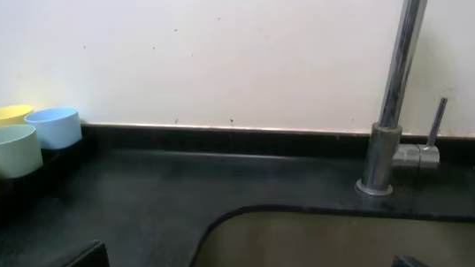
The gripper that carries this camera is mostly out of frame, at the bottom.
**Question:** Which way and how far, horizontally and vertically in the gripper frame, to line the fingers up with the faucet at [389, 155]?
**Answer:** right by 177 mm / down by 92 mm

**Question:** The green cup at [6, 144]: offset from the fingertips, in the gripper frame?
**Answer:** left by 319 mm / down by 81 mm / forward by 264 mm

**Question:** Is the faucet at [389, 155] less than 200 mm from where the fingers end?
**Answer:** no

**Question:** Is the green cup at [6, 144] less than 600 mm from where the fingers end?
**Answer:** yes

